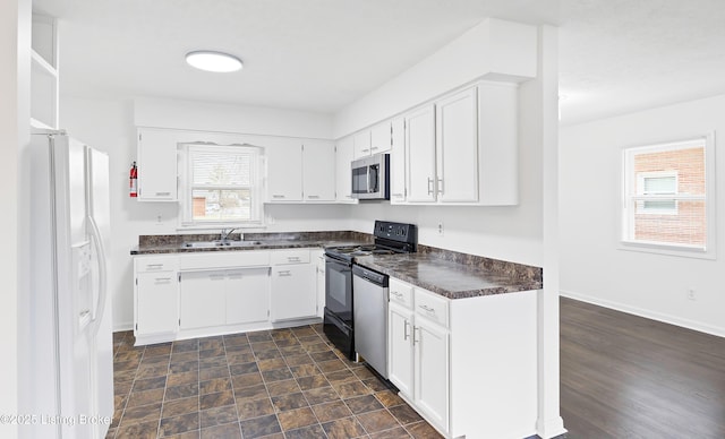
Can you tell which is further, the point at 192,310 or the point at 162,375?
the point at 192,310

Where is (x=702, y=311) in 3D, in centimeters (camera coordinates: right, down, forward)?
(354, 96, 415)

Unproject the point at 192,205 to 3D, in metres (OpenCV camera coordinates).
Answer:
(-1.91, -0.16, 4.48)

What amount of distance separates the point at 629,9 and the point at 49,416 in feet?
11.3

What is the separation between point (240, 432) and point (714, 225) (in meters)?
4.76

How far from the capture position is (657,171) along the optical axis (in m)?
4.65

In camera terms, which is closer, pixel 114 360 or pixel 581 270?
pixel 114 360

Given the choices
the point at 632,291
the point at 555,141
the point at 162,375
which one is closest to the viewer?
the point at 555,141

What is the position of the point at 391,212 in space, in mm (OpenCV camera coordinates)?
(307, -78, 4242)

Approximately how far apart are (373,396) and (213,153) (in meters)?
3.19

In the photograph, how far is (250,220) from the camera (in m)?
4.77

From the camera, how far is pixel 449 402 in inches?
85.8

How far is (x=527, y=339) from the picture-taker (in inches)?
93.7

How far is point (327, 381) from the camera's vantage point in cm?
302

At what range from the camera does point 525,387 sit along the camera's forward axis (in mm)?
2367

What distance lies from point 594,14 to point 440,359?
2146 millimetres

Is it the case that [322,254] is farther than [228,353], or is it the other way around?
[322,254]

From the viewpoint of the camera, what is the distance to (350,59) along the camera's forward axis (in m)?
3.02

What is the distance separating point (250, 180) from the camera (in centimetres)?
473

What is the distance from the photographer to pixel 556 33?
8.09 ft

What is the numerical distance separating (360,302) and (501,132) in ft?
5.50

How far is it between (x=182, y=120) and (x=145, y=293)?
1816 millimetres

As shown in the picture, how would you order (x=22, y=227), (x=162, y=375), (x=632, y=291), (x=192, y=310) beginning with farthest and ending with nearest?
(x=632, y=291)
(x=192, y=310)
(x=162, y=375)
(x=22, y=227)
